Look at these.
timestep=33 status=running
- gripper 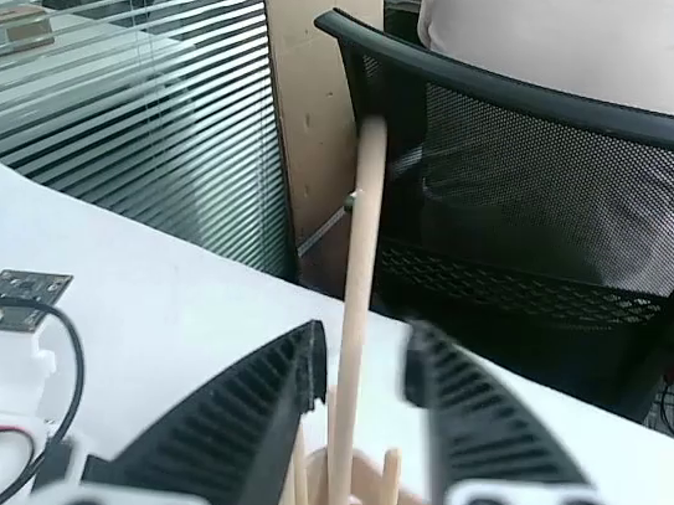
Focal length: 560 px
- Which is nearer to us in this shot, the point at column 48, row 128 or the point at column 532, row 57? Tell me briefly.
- Looks like the point at column 532, row 57.
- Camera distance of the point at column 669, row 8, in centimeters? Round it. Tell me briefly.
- About 58 centimetres.
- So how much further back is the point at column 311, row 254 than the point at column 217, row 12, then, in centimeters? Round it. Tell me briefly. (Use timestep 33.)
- Looks like 35 centimetres.
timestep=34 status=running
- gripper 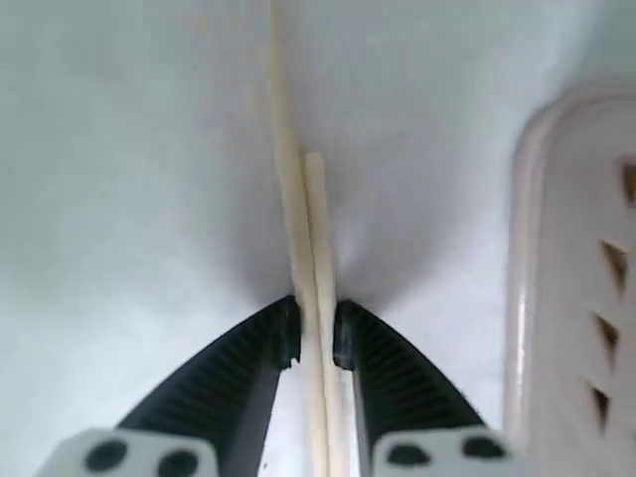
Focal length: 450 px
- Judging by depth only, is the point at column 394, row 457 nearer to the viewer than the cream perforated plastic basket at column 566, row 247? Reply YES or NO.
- YES
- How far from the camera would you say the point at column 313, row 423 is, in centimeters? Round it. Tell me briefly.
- Somewhere near 15 centimetres.
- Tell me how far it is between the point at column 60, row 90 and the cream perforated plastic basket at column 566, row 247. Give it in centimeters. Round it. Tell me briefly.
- My estimate is 15 centimetres.
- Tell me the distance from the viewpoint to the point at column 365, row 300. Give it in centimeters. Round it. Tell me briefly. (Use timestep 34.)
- About 15 centimetres.
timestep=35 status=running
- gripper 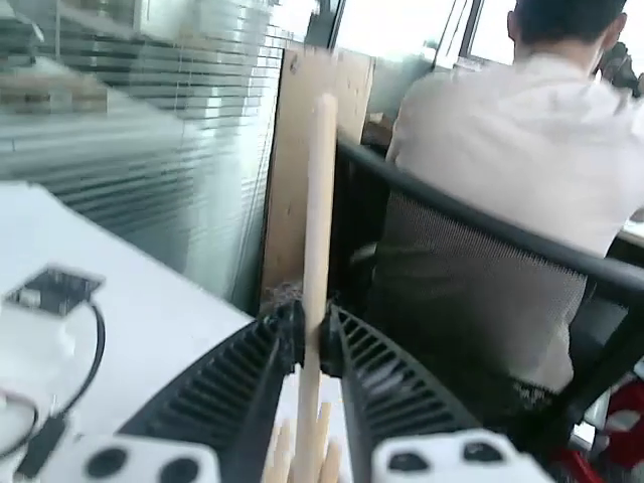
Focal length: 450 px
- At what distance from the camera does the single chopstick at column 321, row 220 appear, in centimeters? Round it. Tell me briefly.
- About 13 centimetres from the camera.
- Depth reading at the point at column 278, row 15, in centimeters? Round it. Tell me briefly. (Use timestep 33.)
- It's 109 centimetres away.
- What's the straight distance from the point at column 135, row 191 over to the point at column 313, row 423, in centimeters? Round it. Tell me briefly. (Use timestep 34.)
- Around 9 centimetres, point to point.
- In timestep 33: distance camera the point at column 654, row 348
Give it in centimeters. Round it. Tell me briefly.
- 68 centimetres from the camera.
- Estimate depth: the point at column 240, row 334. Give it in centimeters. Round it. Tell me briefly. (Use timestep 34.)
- Approximately 12 centimetres.
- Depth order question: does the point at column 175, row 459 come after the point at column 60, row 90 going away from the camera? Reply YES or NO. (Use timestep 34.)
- NO
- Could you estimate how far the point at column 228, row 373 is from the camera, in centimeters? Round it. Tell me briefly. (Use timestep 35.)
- 10 centimetres.
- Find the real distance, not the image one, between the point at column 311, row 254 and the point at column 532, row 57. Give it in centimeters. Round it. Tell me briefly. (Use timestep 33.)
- The distance is about 84 centimetres.
